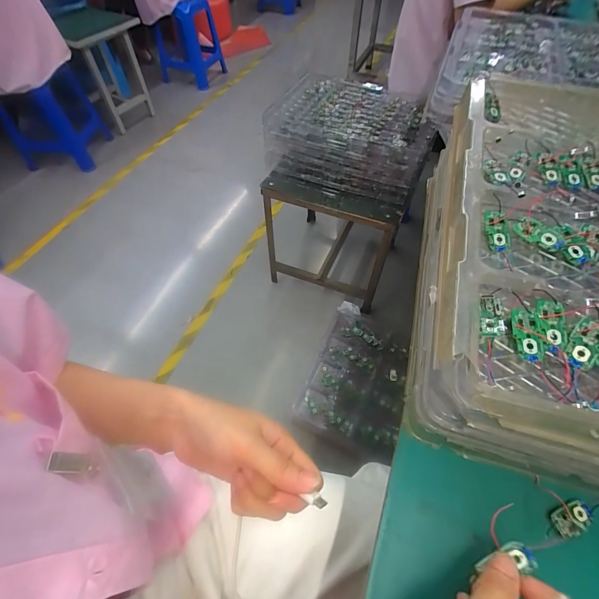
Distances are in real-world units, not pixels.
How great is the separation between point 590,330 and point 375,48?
2539mm

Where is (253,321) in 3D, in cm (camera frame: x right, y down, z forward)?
(-17.9, 8.3, 124.0)

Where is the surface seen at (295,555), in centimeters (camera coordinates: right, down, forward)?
(-0.5, 29.2, 36.6)

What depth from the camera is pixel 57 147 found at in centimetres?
162.1

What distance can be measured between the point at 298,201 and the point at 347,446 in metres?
0.70

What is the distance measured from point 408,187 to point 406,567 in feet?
2.53

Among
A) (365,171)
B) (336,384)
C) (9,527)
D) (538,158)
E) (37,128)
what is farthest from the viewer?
(37,128)

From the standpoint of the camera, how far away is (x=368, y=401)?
37.61 inches

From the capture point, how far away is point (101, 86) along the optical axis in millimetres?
1801

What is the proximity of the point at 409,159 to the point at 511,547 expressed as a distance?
0.75 m

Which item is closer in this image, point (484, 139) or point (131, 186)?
point (484, 139)

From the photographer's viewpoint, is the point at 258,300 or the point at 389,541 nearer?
the point at 389,541

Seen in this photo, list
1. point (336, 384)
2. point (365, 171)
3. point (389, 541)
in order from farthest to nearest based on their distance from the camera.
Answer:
point (336, 384), point (365, 171), point (389, 541)

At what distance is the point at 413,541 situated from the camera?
250mm

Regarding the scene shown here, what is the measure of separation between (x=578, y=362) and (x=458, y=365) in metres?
0.08

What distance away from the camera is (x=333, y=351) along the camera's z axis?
1.03m

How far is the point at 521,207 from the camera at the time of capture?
301 mm

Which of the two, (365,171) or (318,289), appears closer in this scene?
(365,171)

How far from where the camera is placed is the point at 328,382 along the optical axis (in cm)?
98.8

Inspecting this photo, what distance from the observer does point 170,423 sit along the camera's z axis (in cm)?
26.4

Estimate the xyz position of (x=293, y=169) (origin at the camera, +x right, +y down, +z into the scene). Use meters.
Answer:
(-0.019, -0.376, 0.931)

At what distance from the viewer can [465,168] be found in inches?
12.36

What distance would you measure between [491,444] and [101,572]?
0.946ft
